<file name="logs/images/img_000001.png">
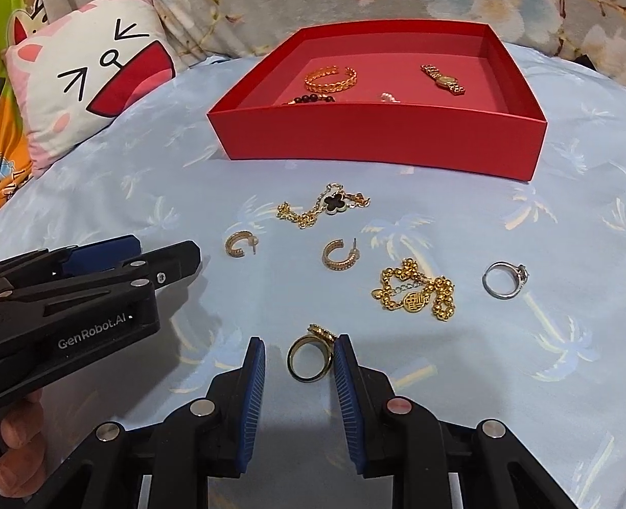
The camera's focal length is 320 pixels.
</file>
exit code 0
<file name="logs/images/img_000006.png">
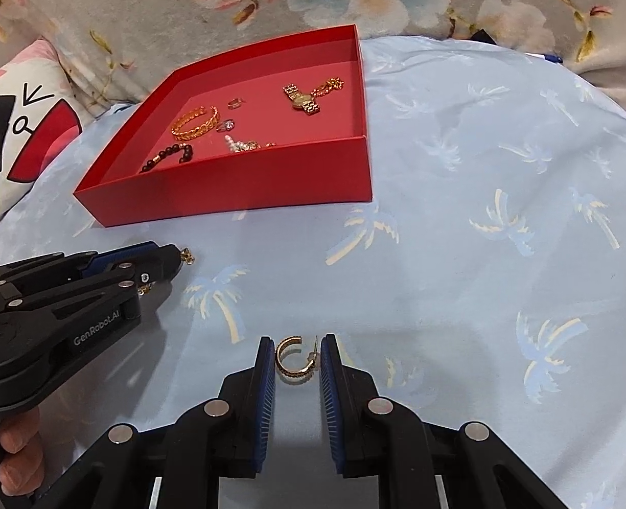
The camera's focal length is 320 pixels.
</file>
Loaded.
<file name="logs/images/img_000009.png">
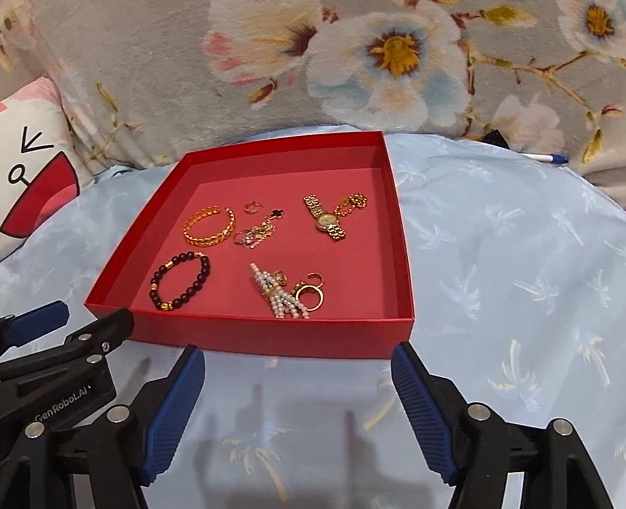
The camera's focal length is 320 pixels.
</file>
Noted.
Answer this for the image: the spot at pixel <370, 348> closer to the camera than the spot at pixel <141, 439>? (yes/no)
No

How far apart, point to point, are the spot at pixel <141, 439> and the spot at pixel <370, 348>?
Close to 15.3 centimetres.

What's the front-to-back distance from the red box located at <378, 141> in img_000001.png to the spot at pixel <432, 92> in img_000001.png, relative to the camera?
Approximately 6.5 centimetres.

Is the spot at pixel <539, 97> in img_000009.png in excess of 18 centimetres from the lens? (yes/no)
Yes

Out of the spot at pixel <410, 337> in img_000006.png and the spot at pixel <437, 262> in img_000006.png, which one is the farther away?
The spot at pixel <437, 262> in img_000006.png is further away.

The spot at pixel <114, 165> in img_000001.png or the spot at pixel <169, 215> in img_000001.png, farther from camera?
That would be the spot at pixel <114, 165> in img_000001.png.

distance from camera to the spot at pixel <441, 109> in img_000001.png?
16.2 centimetres, roughly.

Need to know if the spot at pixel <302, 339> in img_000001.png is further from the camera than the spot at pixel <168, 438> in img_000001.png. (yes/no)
Yes

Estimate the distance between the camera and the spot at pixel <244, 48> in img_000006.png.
It's roughly 32.1 centimetres from the lens.

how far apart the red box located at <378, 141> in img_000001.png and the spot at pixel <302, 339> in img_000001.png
Looks like 13.8 centimetres.

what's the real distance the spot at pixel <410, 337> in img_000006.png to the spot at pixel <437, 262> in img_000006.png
It's about 4.6 centimetres.

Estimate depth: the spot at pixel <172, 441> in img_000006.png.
5.9 centimetres or so.

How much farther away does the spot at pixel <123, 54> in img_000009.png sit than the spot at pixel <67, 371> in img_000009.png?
My estimate is 28.3 centimetres.

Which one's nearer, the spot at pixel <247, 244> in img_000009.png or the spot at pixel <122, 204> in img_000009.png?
Going with the spot at pixel <247, 244> in img_000009.png.

